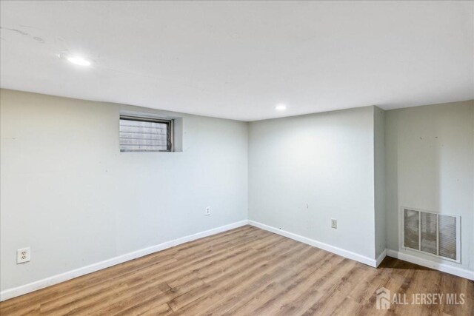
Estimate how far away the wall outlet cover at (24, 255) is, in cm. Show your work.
Edge pixels: (23, 248), (23, 263)
True size: about 14.8 cm
Apparent size = 263 - 248 = 15 px
Focal length: about 220 px
Depth = focal length * true size / apparent size = 220 * 14.8 / 15 = 217.1 cm
